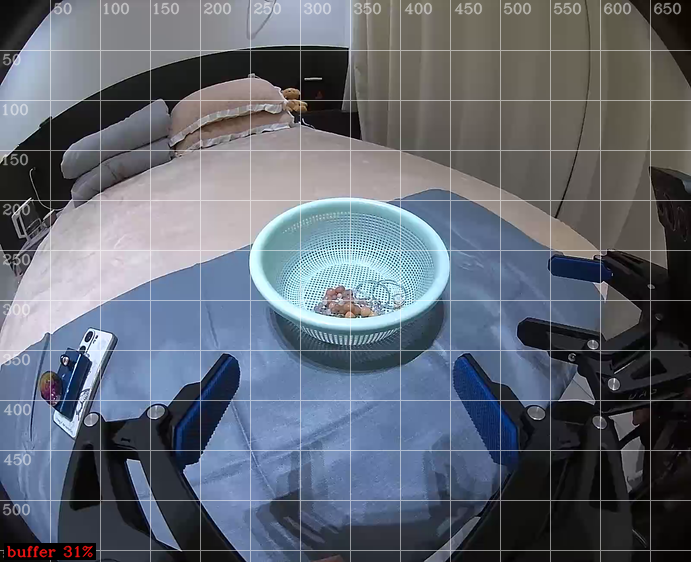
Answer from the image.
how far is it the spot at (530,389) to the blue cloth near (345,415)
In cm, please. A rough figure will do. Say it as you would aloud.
twenty centimetres

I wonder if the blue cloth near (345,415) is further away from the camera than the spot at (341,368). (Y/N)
N

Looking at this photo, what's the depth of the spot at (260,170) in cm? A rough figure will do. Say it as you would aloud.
sixty-eight centimetres

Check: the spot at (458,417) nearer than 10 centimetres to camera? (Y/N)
N

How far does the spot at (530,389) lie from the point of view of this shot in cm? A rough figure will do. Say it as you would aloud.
twenty-one centimetres

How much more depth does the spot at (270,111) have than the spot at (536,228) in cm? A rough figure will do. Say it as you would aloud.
sixty-eight centimetres

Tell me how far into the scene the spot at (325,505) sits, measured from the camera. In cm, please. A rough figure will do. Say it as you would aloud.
fifteen centimetres

